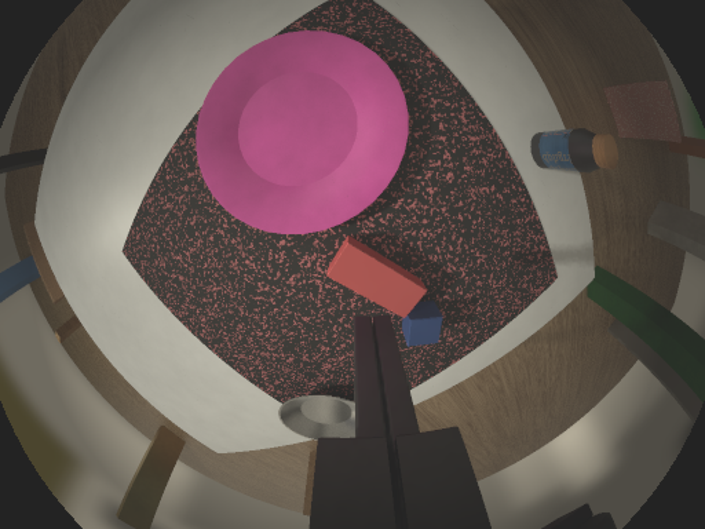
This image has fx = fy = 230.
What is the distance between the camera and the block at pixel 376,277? 20.2 centimeters.
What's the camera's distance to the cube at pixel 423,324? 21.2 centimeters.
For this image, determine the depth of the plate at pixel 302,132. 17.7 centimeters.
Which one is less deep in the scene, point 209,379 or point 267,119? Point 267,119.
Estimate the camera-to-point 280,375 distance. 28.2 centimeters.
